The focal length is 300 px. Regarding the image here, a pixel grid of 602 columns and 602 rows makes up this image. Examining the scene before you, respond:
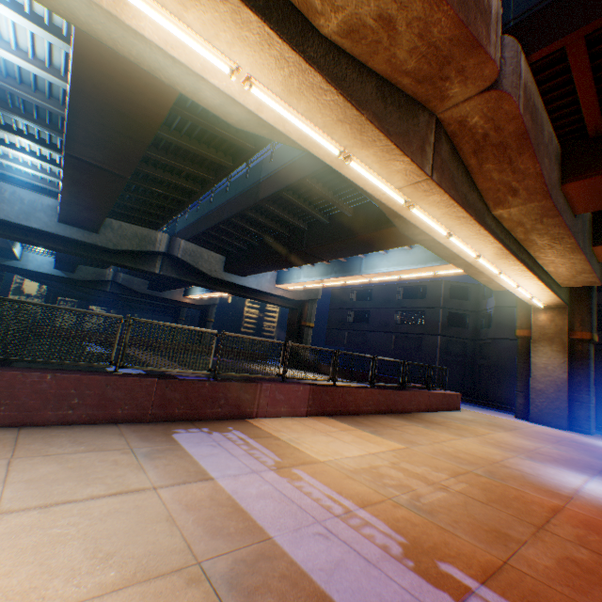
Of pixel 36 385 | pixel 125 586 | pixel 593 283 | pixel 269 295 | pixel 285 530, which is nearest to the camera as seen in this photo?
pixel 125 586

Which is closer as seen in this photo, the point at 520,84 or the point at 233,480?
the point at 233,480

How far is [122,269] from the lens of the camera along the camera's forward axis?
46.1 metres

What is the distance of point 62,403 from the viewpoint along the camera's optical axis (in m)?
5.64

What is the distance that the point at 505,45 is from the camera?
6.28 meters

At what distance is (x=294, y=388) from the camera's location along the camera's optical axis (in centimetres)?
916

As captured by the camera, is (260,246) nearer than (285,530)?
No

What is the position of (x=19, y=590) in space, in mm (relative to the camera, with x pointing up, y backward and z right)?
(-2126, -2213, -2071)

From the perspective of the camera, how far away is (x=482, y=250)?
404 inches

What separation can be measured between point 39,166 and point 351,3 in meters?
17.9

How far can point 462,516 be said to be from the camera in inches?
171

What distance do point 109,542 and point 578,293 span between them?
20781mm

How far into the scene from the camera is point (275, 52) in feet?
14.4

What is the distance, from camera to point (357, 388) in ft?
36.1

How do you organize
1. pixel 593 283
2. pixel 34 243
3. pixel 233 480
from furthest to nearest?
pixel 34 243 > pixel 593 283 > pixel 233 480

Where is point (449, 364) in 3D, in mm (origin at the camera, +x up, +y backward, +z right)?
(-6641, -31484, 15496)

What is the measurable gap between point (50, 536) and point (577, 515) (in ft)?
24.0

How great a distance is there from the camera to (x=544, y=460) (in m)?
8.25

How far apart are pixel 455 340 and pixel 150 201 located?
3056cm

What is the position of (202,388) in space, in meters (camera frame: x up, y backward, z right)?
(-2.15, -7.35, -2.40)

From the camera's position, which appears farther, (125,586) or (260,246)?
(260,246)

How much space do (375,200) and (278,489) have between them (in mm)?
8930

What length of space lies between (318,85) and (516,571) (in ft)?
22.6
